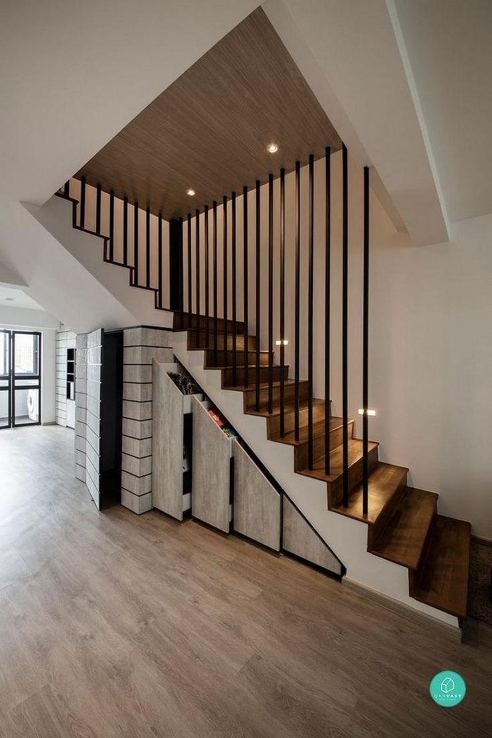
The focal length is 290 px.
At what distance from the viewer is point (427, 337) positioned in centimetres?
252

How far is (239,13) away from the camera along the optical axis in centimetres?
99

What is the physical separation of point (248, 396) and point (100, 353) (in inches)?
58.5

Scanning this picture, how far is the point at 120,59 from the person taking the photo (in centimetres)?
113

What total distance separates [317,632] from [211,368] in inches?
74.0

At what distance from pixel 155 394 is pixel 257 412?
1.09 metres

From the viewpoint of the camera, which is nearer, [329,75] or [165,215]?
[329,75]

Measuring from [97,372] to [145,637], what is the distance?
7.12 ft

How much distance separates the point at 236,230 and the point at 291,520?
133 inches

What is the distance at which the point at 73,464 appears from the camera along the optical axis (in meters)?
4.33

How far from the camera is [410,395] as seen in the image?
8.54 feet

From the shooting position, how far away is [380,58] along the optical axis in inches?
39.6

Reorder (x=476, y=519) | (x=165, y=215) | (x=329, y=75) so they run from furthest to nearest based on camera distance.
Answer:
(x=165, y=215)
(x=476, y=519)
(x=329, y=75)

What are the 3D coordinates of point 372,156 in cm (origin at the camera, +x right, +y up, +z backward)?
(62, 105, -145)

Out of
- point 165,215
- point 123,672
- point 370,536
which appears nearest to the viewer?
point 123,672

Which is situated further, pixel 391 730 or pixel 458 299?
pixel 458 299

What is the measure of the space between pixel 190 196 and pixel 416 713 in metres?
3.74

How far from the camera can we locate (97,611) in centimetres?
170

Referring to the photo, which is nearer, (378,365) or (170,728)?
(170,728)

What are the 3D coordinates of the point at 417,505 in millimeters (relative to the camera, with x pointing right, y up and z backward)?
(1345, -1067, -2307)

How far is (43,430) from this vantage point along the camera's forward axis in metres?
6.63

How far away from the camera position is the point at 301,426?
2.44m

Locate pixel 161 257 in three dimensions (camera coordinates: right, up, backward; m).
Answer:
(-0.91, 1.21, -3.18)
